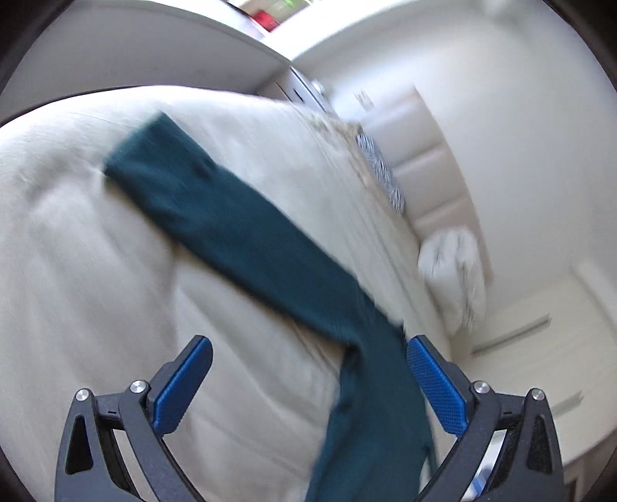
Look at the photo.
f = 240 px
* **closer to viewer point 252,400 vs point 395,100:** point 252,400
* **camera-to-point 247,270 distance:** 21.9 centimeters
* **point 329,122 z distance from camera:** 93.0 centimeters
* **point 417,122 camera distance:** 159.7 centimeters
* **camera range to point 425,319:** 99.7 centimeters
